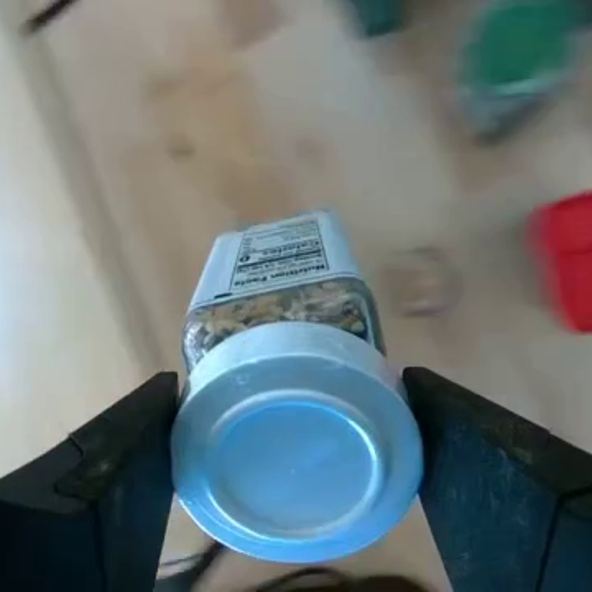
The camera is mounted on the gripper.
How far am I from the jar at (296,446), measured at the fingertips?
Estimated at 2.5 cm.
